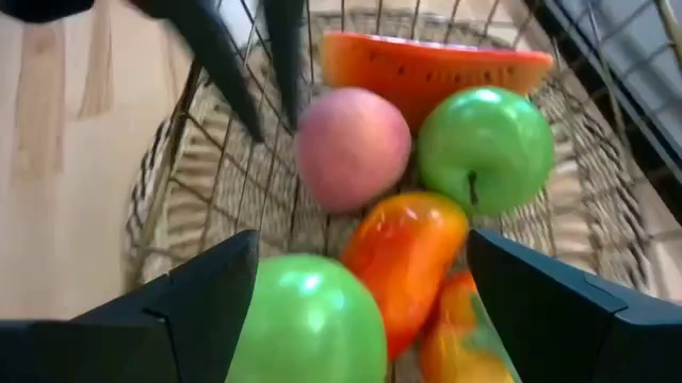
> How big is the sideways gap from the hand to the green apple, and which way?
right 6.9 centimetres
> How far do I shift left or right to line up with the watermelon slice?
right 3.3 centimetres
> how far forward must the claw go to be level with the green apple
approximately 9.1 centimetres
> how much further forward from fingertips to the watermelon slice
approximately 12.6 centimetres
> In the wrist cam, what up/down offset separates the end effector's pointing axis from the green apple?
up 1.7 centimetres
